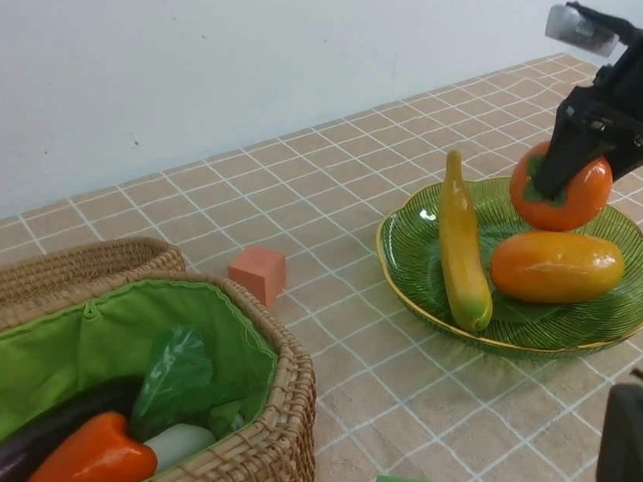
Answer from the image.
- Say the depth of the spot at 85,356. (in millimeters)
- approx. 432 mm
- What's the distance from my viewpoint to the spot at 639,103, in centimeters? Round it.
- approx. 52 cm
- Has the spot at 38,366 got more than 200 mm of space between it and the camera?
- yes
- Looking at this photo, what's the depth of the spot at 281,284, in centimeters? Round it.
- approx. 61 cm
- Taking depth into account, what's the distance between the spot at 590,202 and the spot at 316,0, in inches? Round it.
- approx. 16 in
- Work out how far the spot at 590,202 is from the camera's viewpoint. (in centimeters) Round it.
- approx. 58 cm
